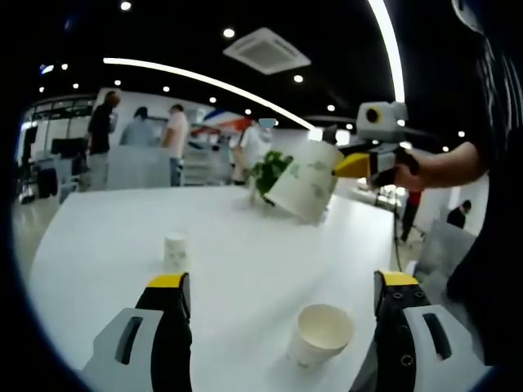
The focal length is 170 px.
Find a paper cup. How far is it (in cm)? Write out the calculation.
Location: (302, 191)
Endpoints: (288, 166), (333, 191)
Apparent span = √((333 − 288)² + (191 − 166)²) = 51 px
Real span ≈ 5.5 cm
Distance = focal length × real span / apparent span = 170 × 5.5 / 51 = 18.3 cm
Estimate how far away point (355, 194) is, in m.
3.11
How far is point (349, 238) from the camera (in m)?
0.73
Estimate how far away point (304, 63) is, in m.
1.85
